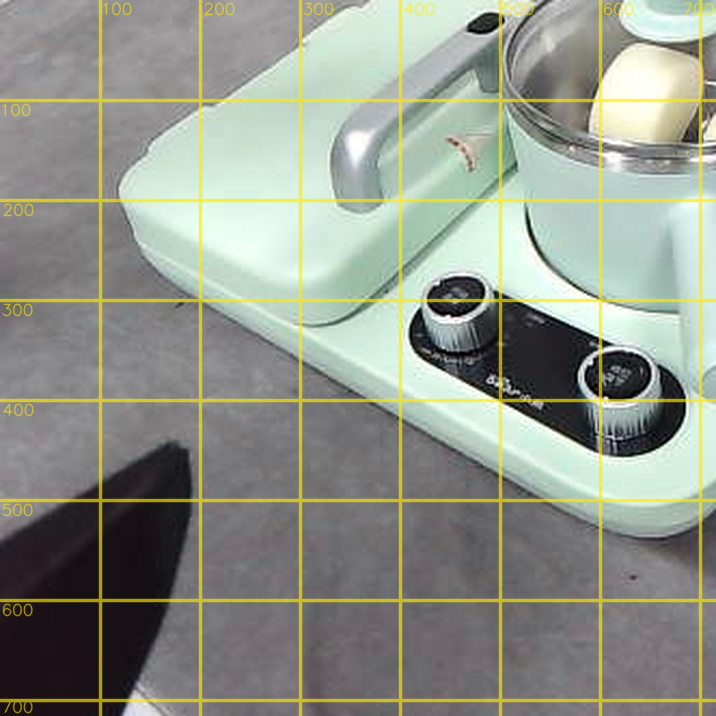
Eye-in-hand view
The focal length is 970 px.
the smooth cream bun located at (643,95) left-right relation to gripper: right
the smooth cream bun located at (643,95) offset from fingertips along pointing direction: 33.1 centimetres
